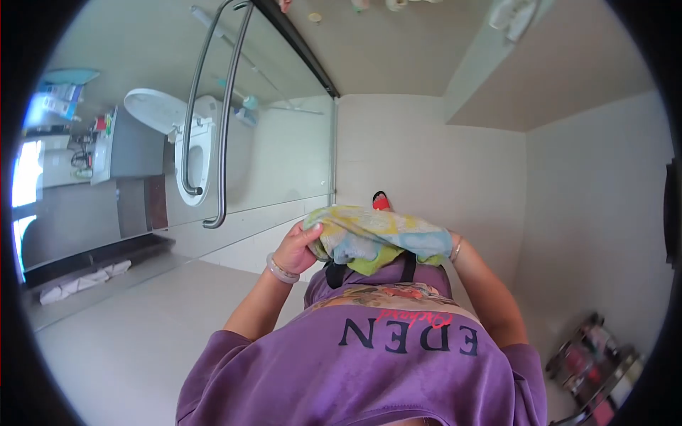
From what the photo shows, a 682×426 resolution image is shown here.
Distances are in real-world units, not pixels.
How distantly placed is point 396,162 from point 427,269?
0.865 metres

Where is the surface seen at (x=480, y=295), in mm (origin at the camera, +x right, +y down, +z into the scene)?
(236, 145, 313)

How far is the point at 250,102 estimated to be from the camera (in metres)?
1.047

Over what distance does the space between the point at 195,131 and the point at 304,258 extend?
3.354 ft

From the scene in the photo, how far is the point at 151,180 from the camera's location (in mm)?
1382

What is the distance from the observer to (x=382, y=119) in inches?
44.06

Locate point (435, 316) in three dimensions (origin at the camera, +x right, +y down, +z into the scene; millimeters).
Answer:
(87, 102, 186)

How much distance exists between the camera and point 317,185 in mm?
1222

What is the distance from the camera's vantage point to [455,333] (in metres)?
0.162

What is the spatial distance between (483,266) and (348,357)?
0.304 metres

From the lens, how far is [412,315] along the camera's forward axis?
7.47 inches

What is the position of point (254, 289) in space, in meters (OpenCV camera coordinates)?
(-0.159, 0.132, 0.339)

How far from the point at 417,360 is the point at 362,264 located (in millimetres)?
207

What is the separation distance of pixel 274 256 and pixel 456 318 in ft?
0.918

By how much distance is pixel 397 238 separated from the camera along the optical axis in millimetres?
366

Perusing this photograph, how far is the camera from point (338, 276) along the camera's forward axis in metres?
0.386

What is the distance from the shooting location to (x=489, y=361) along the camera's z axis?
0.137m
